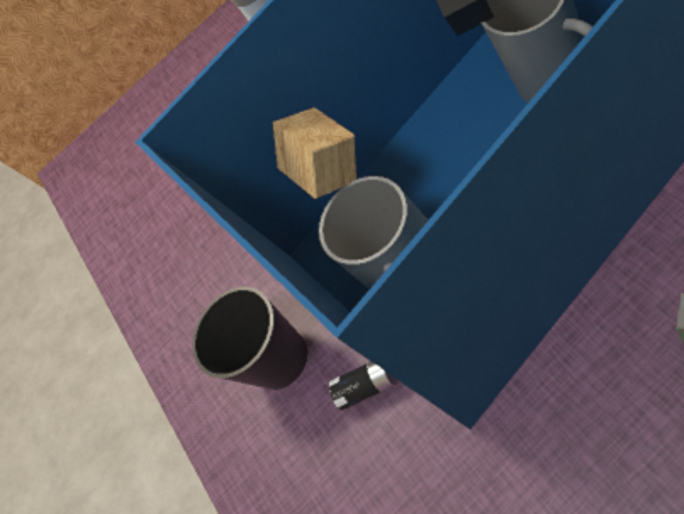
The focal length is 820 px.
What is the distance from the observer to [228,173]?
2.322ft

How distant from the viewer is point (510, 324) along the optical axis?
0.606m

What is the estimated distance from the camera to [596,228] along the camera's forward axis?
2.015ft

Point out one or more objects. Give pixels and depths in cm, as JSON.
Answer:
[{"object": "mug", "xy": [525, 9], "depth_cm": 71.9}, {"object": "cup", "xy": [243, 336], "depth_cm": 76.3}, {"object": "cube", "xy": [462, 0], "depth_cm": 64.2}]

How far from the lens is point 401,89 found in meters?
0.779

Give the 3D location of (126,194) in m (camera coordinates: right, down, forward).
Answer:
(-0.242, -0.074, 0.965)

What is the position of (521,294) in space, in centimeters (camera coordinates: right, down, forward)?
(13.1, 2.7, 59.3)

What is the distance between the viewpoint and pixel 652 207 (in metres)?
0.651

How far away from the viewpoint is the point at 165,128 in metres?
0.645

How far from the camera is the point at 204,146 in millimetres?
677

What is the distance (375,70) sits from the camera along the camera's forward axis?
0.746 m
